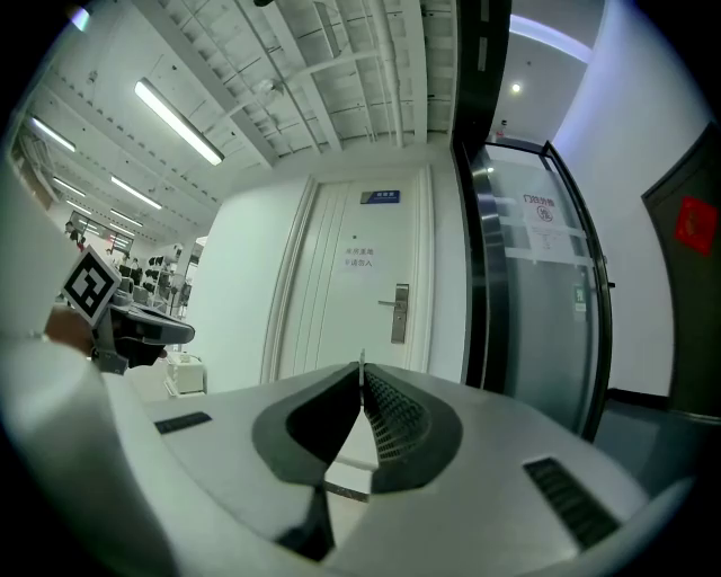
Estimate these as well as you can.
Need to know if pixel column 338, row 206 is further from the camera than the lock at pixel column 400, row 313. yep
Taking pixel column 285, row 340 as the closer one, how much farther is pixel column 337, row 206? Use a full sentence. Taking pixel column 285, row 340 as the reference, pixel column 337, row 206 is farther away by 28 centimeters.
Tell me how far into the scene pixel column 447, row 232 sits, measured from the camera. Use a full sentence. In camera coordinates, pixel column 447, row 232 has a depth of 105 centimeters.
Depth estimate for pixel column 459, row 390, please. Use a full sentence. Relative to the camera, pixel column 459, row 390 sits at a depth of 7 centimeters.
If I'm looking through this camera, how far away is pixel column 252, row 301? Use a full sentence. The z-distance from the camera to pixel column 252, row 301 is 116 centimeters.
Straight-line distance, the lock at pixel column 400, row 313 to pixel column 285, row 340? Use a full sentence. The distance of the lock at pixel column 400, row 313 from pixel column 285, row 340 is about 76 centimeters.
